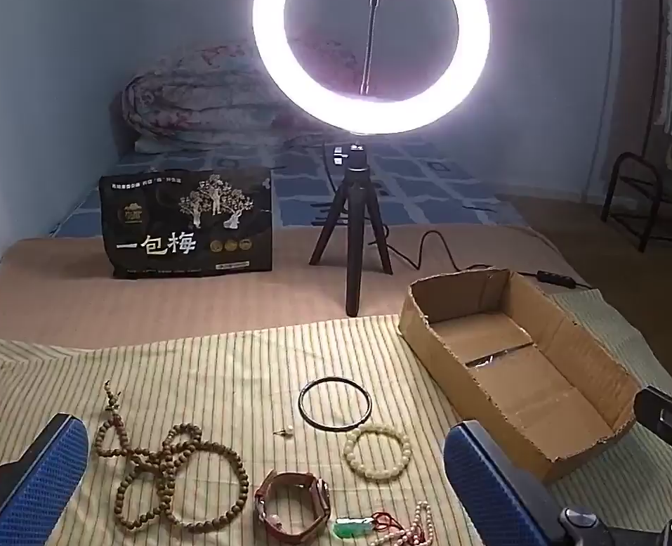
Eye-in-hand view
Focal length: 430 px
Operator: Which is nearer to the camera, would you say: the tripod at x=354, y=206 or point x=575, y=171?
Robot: the tripod at x=354, y=206
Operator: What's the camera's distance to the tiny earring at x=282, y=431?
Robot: 36.0 cm
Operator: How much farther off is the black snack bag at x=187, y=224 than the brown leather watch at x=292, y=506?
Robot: 24.7 cm
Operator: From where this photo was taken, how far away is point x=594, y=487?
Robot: 31.6 cm
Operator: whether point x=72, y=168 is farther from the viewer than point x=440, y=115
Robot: yes
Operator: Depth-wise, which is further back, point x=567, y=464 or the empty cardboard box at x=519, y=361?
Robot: the empty cardboard box at x=519, y=361
